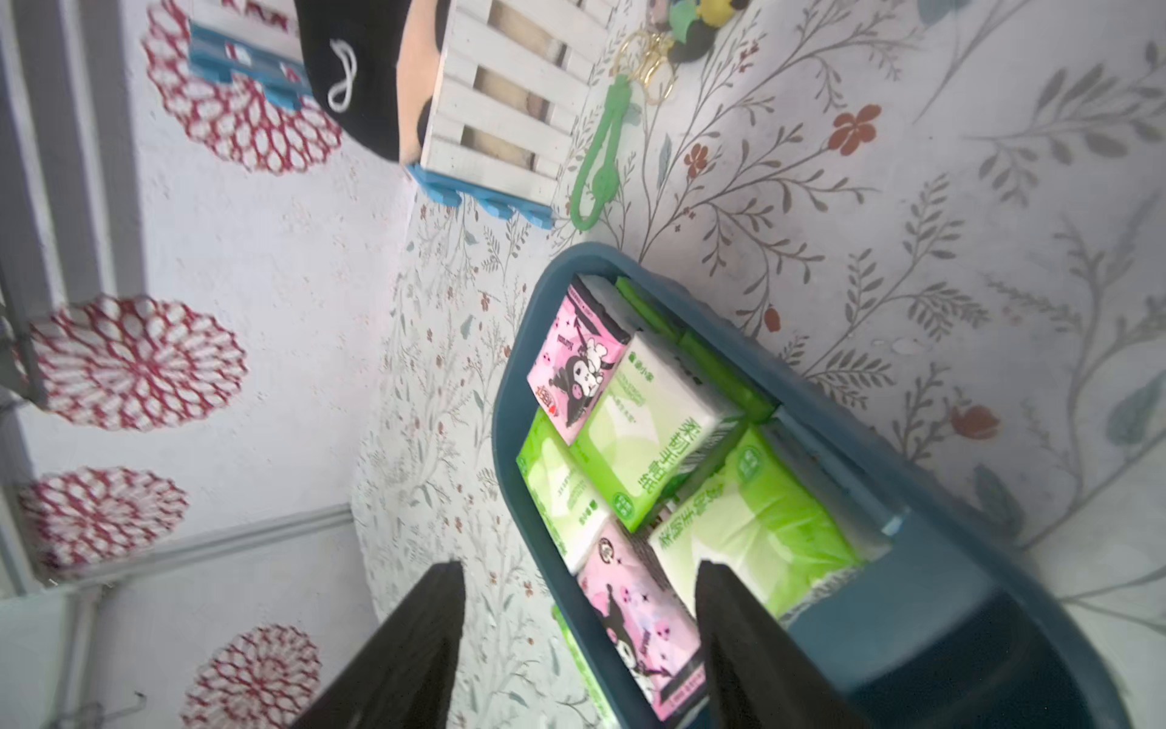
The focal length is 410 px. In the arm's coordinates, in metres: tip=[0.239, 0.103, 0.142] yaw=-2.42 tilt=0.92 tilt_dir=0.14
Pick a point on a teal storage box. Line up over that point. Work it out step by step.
Teal storage box: at (947, 568)
Where the gripper would land: (733, 509)
Offset right in the picture ≈ 0.052 m
Offset up in the picture ≈ -0.020 m
Picture right, in the arm's axes = (cos(yaw), sin(yaw)) = (cos(-2.42), sin(-2.42)) = (-0.751, -0.661)
Picture up, in the arm's axes = (-sin(yaw), cos(yaw)) = (0.661, -0.751)
Move = offset right * picture right + offset up * picture up = 0.052 * (-0.751, -0.661) + (-0.020) * (0.661, -0.751) = (-0.052, -0.019) m
Goal = tip + move = (0.239, 0.103) + (-0.052, -0.019) = (0.187, 0.084) m
Length of the move = sqrt((-0.052)^2 + (-0.019)^2) = 0.055 m
Lined up to begin with (within 0.02 m)? 0.055 >= 0.02, so no
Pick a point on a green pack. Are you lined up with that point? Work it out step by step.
Green pack: at (650, 429)
Where the gripper would land: (733, 509)
Offset right in the picture ≈ -0.039 m
Offset up in the picture ≈ 0.021 m
Picture right, in the arm's axes = (cos(yaw), sin(yaw)) = (cos(-2.42), sin(-2.42)) = (-0.751, -0.661)
Picture up, in the arm's axes = (-sin(yaw), cos(yaw)) = (0.661, -0.751)
Move = offset right * picture right + offset up * picture up = -0.039 * (-0.751, -0.661) + 0.021 * (0.661, -0.751) = (0.043, 0.010) m
Goal = tip + move = (0.239, 0.103) + (0.043, 0.010) = (0.282, 0.113) m
Length of the move = sqrt(0.043^2 + 0.010^2) = 0.044 m
Lined up (within 0.02 m)? 0.044 >= 0.02, so no
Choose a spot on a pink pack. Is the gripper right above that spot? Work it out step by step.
Pink pack: at (578, 363)
Where the gripper would land: (733, 509)
Offset right in the picture ≈ -0.084 m
Offset up in the picture ≈ 0.046 m
Picture right, in the arm's axes = (cos(yaw), sin(yaw)) = (cos(-2.42), sin(-2.42)) = (-0.751, -0.661)
Picture up, in the arm's axes = (-sin(yaw), cos(yaw)) = (0.661, -0.751)
Move = offset right * picture right + offset up * picture up = -0.084 * (-0.751, -0.661) + 0.046 * (0.661, -0.751) = (0.093, 0.021) m
Goal = tip + move = (0.239, 0.103) + (0.093, 0.021) = (0.332, 0.124) m
Length of the move = sqrt(0.093^2 + 0.021^2) = 0.095 m
Lined up (within 0.02 m)? 0.095 >= 0.02, so no
